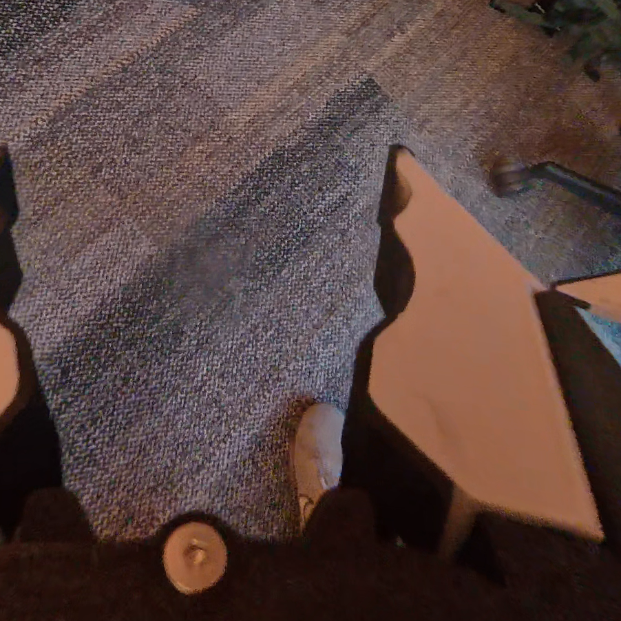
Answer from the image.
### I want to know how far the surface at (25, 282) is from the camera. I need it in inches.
About 26.7 inches

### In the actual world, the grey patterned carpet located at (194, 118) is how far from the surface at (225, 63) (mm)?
About 116 millimeters

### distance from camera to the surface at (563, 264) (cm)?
About 109.6 centimeters

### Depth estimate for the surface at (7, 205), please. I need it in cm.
About 10.2 centimeters

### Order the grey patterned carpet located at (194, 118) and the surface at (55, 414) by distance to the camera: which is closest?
The surface at (55, 414)

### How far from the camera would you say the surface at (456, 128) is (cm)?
About 102.7 centimeters

